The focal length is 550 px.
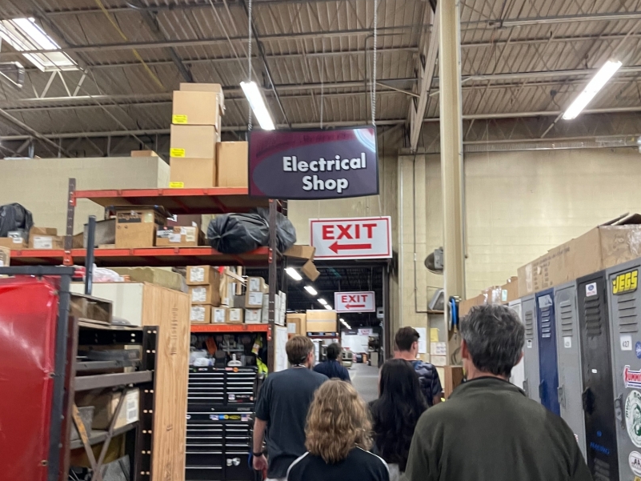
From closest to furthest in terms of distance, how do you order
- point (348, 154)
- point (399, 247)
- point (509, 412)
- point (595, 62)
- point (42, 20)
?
point (509, 412), point (348, 154), point (42, 20), point (595, 62), point (399, 247)

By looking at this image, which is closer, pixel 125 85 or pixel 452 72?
pixel 452 72

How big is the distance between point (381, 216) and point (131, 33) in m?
6.12

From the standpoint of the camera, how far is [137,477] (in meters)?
2.55

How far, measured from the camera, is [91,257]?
235 centimetres

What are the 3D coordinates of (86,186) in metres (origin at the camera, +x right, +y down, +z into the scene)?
(-5.03, -1.15, 11.82)

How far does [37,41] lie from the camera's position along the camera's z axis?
910 cm

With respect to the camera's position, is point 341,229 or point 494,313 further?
point 341,229

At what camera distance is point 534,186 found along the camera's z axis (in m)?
12.5

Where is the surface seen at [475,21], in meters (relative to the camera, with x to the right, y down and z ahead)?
(2.41, -3.41, 8.86)

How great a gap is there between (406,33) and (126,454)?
8416 millimetres

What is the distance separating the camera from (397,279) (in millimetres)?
12759

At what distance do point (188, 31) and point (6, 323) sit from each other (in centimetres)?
845

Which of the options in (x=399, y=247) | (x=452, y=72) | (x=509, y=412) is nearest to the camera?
(x=509, y=412)

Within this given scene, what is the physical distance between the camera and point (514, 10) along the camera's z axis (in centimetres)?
877

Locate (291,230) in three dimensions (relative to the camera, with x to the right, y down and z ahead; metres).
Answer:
(-0.34, -0.11, 6.51)

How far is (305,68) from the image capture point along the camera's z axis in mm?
10471

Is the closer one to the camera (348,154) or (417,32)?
(348,154)

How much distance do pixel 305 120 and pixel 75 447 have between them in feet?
36.6

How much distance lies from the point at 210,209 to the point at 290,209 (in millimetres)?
6323

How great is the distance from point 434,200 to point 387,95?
2663mm

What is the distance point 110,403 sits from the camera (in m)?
2.39

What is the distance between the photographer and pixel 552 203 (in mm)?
12383
